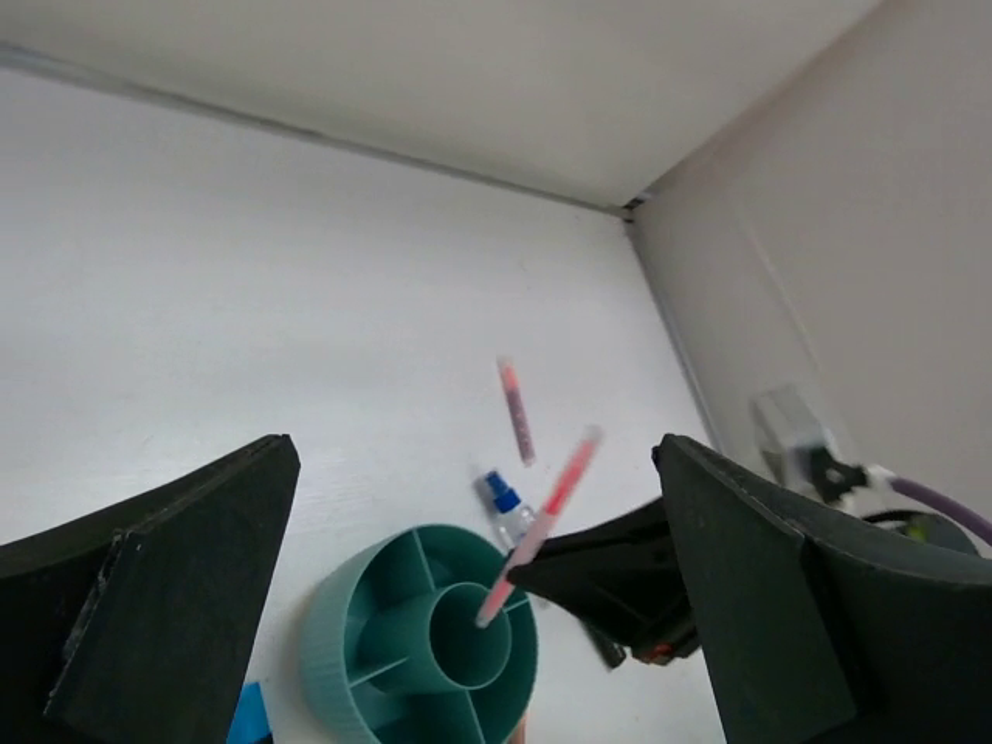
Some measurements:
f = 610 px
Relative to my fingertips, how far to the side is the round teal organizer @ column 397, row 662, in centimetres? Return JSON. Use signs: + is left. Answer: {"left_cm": 5.6}
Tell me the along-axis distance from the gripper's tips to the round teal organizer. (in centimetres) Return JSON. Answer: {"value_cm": 1.6}
